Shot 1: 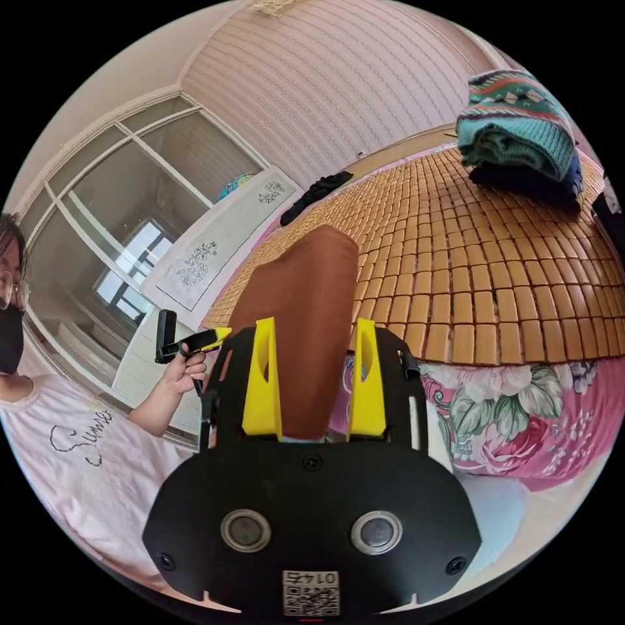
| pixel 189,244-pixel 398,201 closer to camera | Pixel 398,201 |
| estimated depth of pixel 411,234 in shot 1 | 285 mm |
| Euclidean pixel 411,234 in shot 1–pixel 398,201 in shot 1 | 190 mm |
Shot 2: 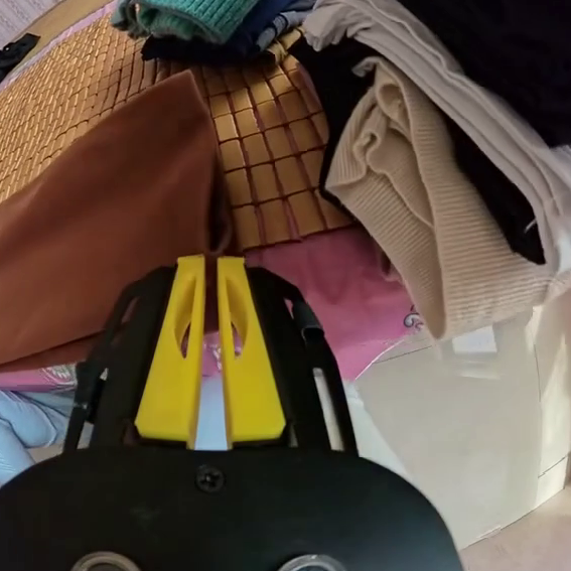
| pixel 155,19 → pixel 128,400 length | 346 mm |
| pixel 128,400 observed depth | 59 mm |
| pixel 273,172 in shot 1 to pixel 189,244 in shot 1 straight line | 1275 mm |
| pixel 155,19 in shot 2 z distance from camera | 190 mm |
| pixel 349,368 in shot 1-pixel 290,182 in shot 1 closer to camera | Pixel 349,368 in shot 1 |
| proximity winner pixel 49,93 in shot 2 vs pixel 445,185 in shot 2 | Pixel 445,185 in shot 2 |
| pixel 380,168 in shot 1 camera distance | 714 mm |
